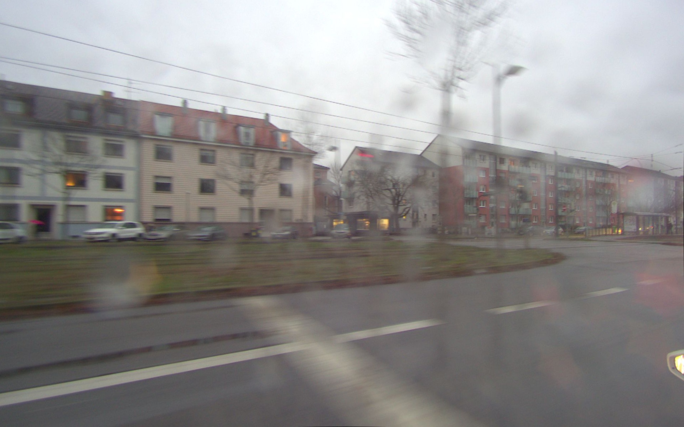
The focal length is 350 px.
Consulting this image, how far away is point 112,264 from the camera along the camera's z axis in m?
9.71

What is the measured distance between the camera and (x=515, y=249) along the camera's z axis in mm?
14556

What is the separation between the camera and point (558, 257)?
42.6ft

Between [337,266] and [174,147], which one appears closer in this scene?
[337,266]

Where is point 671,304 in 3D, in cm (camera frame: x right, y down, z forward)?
(579, 150, 621)

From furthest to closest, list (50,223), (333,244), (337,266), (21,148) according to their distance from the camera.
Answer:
(50,223)
(21,148)
(333,244)
(337,266)

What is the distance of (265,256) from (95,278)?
5403 mm

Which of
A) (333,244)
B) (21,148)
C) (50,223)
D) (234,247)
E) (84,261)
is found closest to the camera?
(84,261)

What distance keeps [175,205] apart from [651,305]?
3758cm

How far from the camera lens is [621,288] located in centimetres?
756

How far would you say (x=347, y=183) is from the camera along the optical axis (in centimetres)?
6523

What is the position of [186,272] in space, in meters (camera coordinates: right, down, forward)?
(-3.63, 1.24, 8.04)

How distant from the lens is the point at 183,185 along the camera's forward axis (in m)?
36.4

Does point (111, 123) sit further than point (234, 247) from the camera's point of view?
Yes

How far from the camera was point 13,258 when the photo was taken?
11.1 metres

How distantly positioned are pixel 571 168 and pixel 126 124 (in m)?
85.4

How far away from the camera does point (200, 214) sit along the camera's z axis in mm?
37392

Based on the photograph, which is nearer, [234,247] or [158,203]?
[234,247]

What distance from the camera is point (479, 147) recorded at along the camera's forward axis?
2467 inches

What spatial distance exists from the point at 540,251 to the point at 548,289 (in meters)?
7.29

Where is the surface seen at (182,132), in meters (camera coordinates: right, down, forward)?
(-16.94, -8.46, 36.71)

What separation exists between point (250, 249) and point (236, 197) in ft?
83.7

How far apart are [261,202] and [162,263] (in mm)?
31150
